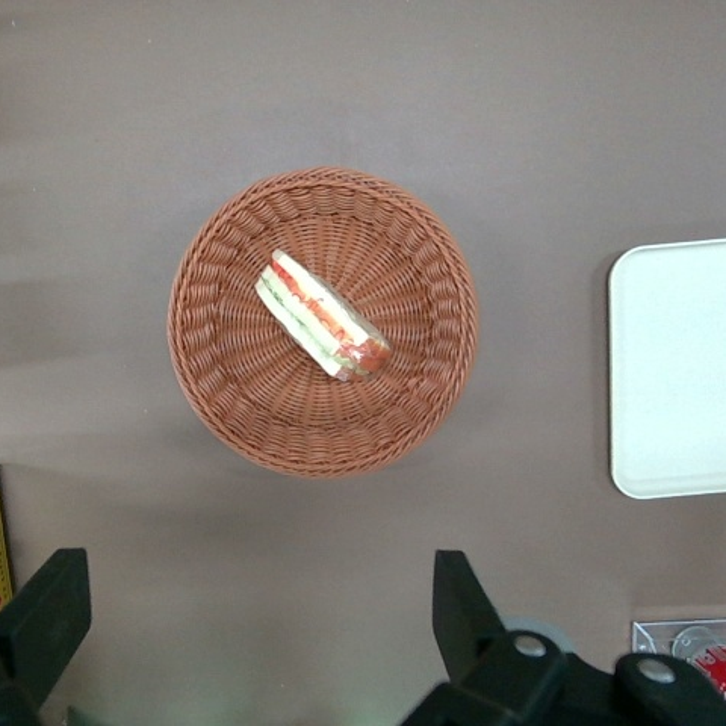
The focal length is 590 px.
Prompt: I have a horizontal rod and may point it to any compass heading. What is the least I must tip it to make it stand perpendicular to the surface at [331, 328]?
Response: 51 deg

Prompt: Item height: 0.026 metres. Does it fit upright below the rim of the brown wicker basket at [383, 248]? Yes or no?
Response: yes

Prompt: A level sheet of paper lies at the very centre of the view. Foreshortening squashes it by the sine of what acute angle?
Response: 81 deg

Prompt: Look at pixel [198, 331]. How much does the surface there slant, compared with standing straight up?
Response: 34 deg

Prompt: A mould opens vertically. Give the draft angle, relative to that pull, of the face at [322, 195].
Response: 27 deg

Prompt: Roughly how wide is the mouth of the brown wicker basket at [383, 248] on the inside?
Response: 0.276 metres

